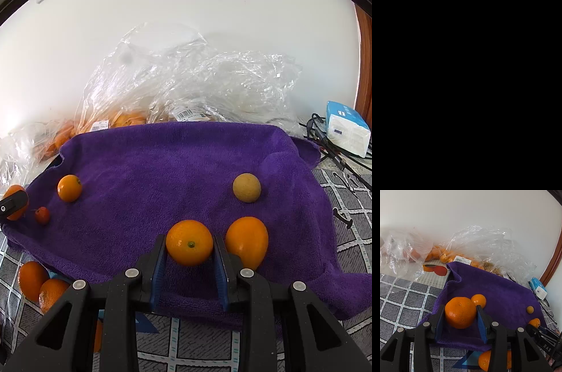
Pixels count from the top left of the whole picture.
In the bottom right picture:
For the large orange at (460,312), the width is 38 millimetres.
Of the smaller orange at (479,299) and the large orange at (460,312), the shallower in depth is the large orange.
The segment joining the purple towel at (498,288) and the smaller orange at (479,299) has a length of 132 millimetres.
